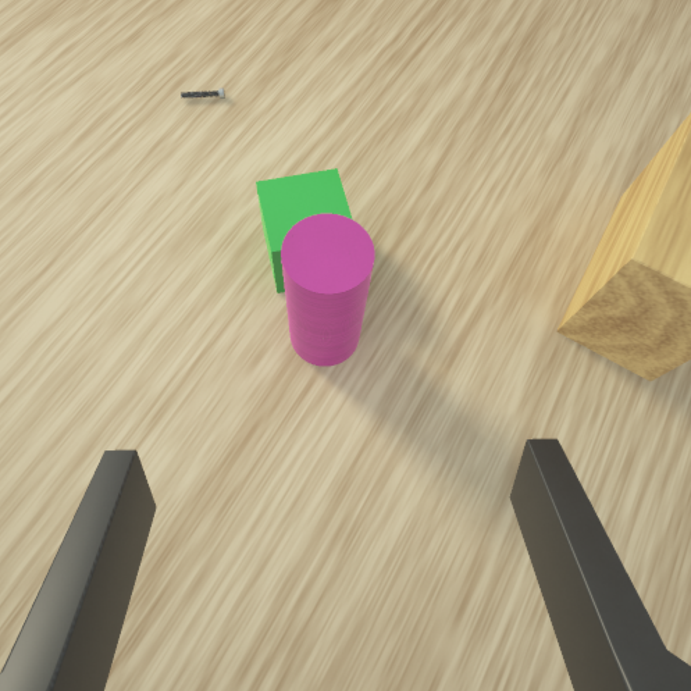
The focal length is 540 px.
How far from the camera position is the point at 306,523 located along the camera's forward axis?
0.246 meters

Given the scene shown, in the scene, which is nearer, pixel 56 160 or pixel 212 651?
pixel 212 651

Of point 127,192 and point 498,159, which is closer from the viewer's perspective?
point 127,192

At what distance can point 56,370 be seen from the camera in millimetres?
266

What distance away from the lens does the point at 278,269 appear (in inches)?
10.44

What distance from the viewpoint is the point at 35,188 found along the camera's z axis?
306mm

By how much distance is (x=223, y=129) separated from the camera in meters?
0.329

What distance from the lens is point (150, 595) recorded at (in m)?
0.232

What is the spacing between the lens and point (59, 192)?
30.6 cm

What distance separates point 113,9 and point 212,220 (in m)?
0.193

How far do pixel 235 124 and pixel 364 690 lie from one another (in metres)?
0.308

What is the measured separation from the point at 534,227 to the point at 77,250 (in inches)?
10.20

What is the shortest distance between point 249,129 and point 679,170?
0.234 m

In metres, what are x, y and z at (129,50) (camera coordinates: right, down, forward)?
(-0.143, -0.196, 0.350)

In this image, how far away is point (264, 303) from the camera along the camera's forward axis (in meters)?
0.286

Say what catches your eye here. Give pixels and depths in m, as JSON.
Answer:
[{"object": "cylinder", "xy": [326, 285], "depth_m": 0.201}, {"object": "bolt", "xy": [205, 93], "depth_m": 0.334}, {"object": "block", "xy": [294, 206], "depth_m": 0.260}]

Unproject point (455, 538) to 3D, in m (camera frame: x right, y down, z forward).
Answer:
(0.050, 0.087, 0.247)
